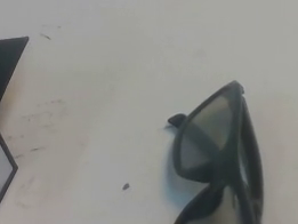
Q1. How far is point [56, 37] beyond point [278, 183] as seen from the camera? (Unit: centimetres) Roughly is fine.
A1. ~16cm

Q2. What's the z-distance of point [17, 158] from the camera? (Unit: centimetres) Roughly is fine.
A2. ~39cm

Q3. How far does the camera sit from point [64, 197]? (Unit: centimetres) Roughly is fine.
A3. ~36cm

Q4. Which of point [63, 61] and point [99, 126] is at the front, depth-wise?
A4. point [99, 126]

